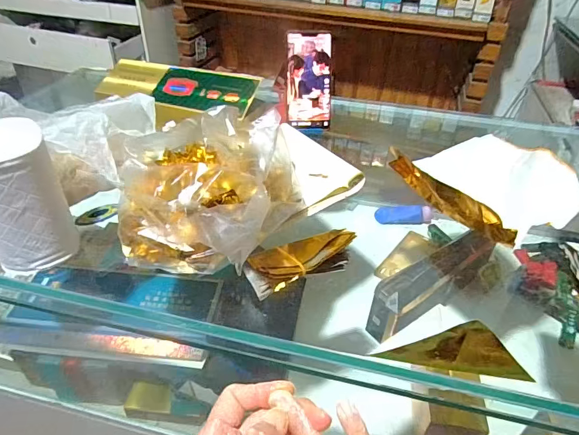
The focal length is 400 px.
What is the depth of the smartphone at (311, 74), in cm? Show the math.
Edges: (308, 31), (310, 128)
Actual size across the line of sight ≈ 15.5 cm
Size in the image = √((310 - 308)² + (128 - 31)²) = 97 px
Distance = focal length × actual size / size in the image = 400 × 15.5 / 97 = 63.9 cm
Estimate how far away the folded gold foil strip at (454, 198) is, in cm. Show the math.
Edges: (388, 162), (514, 241)
Actual size across the line of sight ≈ 18.7 cm
Size in the image = √((514 - 388)² + (241 - 162)²) = 149 px
Distance = focal length × actual size / size in the image = 400 × 18.7 / 149 = 50.2 cm
